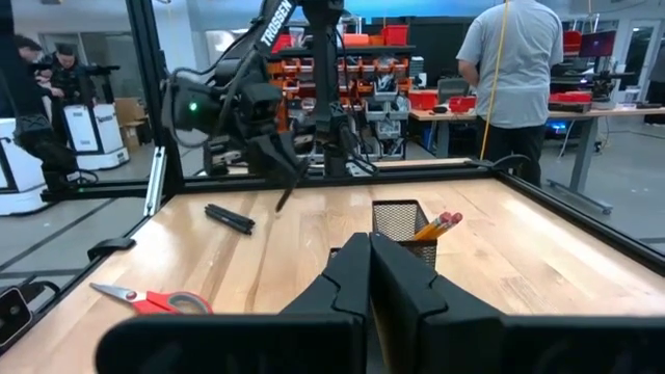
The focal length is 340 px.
Input: I want to know how far pixel x=272, y=262 is from the camera.
Output: About 0.46 meters.
Input: I want to know how far pixel x=551, y=49 is from the camera.
Output: About 1.45 meters.
Input: I want to know how far pixel x=259, y=77 is from the camera.
Output: About 0.50 meters.
Input: I want to know how far pixel x=116, y=278 is from the camera.
Output: About 0.43 meters.
Input: I want to know how far pixel x=401, y=109 is from the camera.
Output: About 2.13 meters.
